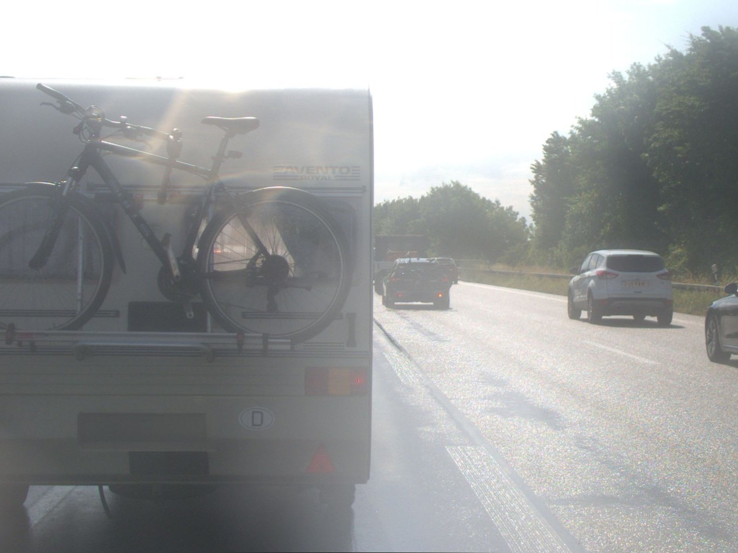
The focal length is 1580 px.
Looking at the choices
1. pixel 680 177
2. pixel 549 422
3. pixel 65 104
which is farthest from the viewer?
pixel 680 177

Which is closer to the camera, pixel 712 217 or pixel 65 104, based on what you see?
pixel 65 104

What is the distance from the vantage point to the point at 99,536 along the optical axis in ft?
24.2

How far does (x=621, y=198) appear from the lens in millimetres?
77084

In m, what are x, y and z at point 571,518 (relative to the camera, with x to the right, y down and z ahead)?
(1.17, 1.39, 9.16)

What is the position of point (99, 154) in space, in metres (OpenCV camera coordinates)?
(-1.23, -0.56, 7.20)

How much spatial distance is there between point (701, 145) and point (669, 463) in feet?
135

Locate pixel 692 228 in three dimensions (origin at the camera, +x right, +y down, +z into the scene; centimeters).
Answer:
(1269, -187, 6213)

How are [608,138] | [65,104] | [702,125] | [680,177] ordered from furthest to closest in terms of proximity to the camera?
1. [608,138]
2. [680,177]
3. [702,125]
4. [65,104]

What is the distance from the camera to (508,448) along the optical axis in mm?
12215

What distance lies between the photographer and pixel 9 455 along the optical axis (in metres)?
7.38

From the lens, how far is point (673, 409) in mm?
15755

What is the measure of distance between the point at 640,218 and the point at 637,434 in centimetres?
5831

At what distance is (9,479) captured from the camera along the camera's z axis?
746cm

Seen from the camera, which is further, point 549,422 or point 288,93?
point 549,422

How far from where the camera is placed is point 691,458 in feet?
39.1

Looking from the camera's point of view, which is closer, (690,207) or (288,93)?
(288,93)

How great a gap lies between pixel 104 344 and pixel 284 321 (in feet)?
2.75

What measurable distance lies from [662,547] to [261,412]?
2295mm

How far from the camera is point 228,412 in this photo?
7.36m

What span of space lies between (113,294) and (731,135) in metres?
44.6

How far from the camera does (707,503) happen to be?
32.7 feet

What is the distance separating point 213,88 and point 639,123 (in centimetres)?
6209
